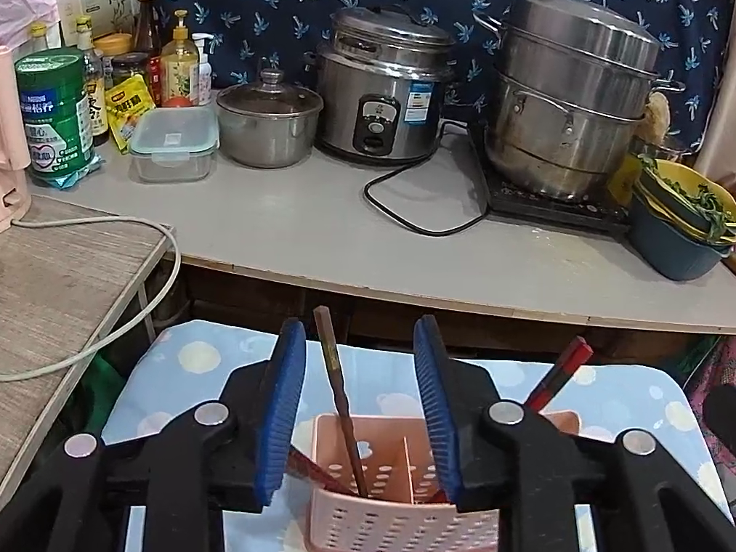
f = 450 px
Is the steel steamer pot at (576, 67) on the right-hand or left-hand side of the rice cooker in this picture?
A) left B) right
-> B)
So if the steel steamer pot at (576, 67) were to go to where the small pot at (269, 115) is, what's that move in the camera's left/right, up/down and forward/back?
A) right: 467 millimeters, down: 61 millimeters, forward: 112 millimeters B) left: 467 millimeters, down: 61 millimeters, forward: 112 millimeters C) right: 467 millimeters, up: 61 millimeters, forward: 112 millimeters D) left: 467 millimeters, up: 61 millimeters, forward: 112 millimeters
-> B)
Please say whether the small pot at (269, 115) is too wide for gripper fingers that open to 300 millimeters.
A) Yes B) No
-> B)
